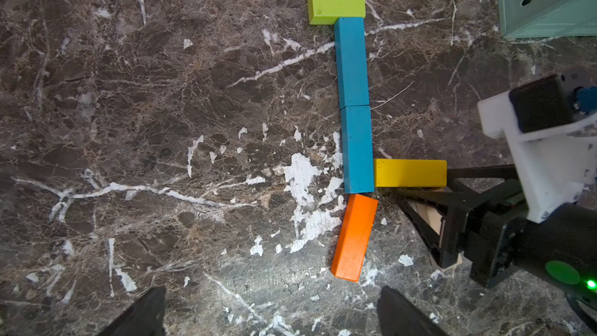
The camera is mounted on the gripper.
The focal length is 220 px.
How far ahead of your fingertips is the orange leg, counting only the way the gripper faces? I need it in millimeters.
about 131 millimetres
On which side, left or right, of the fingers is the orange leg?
right
